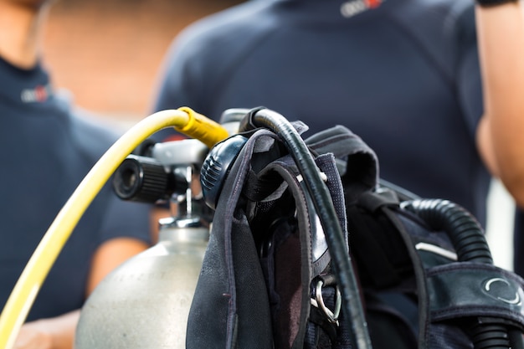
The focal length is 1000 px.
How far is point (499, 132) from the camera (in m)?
1.328
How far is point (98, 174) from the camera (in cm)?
87.5
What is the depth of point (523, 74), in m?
1.303
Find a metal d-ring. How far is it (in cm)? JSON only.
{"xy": [326, 309], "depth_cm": 90.4}
